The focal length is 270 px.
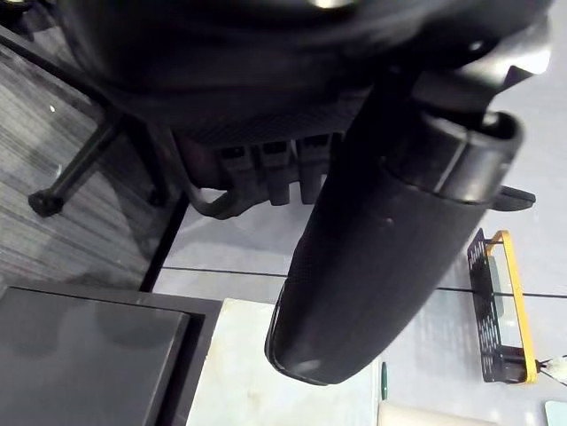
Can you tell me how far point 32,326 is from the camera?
314 millimetres

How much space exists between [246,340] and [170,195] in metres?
0.979

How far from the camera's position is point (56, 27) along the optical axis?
675 millimetres

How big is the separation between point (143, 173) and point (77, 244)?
0.318 meters

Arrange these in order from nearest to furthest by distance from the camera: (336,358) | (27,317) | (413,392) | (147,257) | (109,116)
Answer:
(336,358) → (27,317) → (413,392) → (109,116) → (147,257)

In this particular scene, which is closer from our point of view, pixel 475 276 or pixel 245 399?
pixel 245 399

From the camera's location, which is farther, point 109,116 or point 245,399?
point 109,116

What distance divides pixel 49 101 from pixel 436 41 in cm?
93.7

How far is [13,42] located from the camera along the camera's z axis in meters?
0.528

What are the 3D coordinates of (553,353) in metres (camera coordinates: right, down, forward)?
(0.523, 0.265, 0.533)

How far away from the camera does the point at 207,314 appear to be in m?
0.285

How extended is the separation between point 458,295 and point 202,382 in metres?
0.632

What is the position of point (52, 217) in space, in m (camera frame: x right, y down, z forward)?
(-0.615, -0.011, 0.688)

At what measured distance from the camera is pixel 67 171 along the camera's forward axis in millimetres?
660

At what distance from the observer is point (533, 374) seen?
412mm

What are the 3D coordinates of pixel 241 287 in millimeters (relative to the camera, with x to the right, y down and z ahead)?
(-166, 205, 841)

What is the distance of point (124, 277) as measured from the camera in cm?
88.4

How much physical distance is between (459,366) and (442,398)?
0.074 metres

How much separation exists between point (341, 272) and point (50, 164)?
892 millimetres

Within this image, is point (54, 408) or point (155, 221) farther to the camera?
point (155, 221)

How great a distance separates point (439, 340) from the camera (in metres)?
0.610

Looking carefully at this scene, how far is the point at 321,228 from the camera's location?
0.215ft

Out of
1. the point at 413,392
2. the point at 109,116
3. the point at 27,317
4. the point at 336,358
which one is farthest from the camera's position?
the point at 109,116
